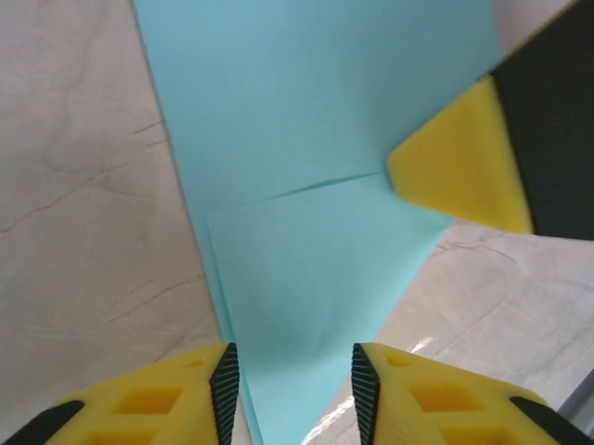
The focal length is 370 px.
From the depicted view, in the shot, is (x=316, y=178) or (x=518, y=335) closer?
(x=316, y=178)

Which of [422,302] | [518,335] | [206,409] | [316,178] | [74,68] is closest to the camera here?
[206,409]

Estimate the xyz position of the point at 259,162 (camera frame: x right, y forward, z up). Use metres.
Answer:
(-0.010, 0.108, 0.018)

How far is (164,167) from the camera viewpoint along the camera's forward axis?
3.78 inches

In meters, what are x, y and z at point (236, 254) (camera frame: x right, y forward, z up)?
(-0.016, 0.108, -0.009)

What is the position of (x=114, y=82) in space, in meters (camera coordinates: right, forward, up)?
(-0.043, 0.089, 0.035)

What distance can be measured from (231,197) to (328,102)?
44 mm

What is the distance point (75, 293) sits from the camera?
3.52 inches

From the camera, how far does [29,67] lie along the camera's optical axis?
0.264 feet

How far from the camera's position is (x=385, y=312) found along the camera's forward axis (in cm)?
13.8

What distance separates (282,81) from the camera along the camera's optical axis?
0.357 ft

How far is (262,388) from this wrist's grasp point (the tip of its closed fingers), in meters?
0.03

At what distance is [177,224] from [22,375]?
5.1 cm

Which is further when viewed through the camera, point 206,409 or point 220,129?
point 220,129

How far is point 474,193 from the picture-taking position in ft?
0.28

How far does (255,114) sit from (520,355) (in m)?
0.18

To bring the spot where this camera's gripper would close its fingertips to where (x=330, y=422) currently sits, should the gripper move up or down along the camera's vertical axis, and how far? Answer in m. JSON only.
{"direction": "down", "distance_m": 0.037}

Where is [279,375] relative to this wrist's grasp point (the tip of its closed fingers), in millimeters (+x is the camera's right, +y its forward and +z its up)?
(-5, 26, -15)

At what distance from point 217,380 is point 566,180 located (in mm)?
80

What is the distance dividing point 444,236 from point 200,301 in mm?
100

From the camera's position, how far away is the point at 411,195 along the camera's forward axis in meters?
0.10

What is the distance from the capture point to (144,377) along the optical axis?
7.1 cm

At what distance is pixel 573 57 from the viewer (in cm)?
6.6

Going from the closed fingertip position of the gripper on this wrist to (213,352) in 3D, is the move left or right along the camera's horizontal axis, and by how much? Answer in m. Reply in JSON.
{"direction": "left", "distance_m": 0.019}

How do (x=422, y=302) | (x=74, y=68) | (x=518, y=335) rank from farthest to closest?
(x=518, y=335) → (x=422, y=302) → (x=74, y=68)

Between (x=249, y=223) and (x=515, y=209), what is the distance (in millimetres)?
68

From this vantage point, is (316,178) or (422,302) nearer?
(316,178)
